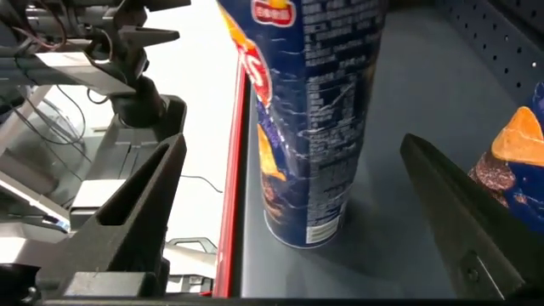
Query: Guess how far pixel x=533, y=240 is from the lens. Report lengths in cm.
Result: 7.2 centimeters
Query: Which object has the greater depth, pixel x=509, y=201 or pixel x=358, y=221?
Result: pixel x=358, y=221
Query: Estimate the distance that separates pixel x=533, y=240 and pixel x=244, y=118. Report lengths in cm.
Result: 27.3 centimeters
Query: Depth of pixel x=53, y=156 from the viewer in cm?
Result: 158.0 centimeters
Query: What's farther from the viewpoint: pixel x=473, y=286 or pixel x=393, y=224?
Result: pixel x=393, y=224
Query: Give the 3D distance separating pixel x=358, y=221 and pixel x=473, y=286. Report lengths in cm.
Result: 15.7 centimeters
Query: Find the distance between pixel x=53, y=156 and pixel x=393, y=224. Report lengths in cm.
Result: 190.6 centimeters
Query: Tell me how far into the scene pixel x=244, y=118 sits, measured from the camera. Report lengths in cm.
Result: 31.9 centimeters
